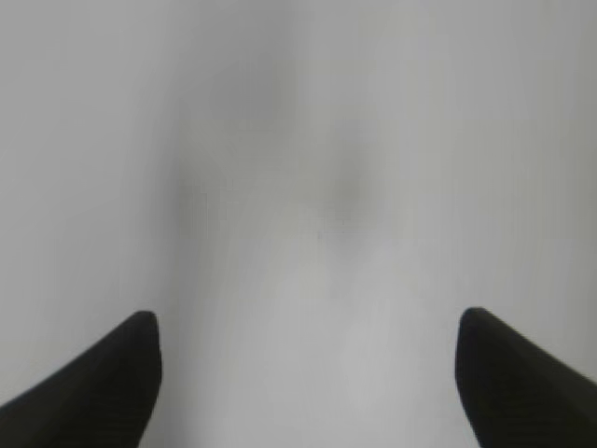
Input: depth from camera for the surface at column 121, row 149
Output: 32.6cm.
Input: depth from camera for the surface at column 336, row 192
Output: 31.5cm.
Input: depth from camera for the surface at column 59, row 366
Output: 33.3cm.
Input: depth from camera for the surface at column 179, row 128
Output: 32.3cm.
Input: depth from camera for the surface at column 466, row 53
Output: 30.8cm.
